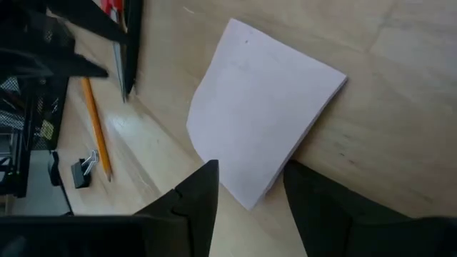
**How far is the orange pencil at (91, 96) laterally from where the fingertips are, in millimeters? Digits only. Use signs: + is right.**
-160

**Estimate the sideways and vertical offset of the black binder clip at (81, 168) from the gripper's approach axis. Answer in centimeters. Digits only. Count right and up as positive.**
[-18.2, -8.0]

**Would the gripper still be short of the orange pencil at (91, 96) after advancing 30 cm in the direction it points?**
nope

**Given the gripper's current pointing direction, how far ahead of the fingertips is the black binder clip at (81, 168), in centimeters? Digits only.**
13.7

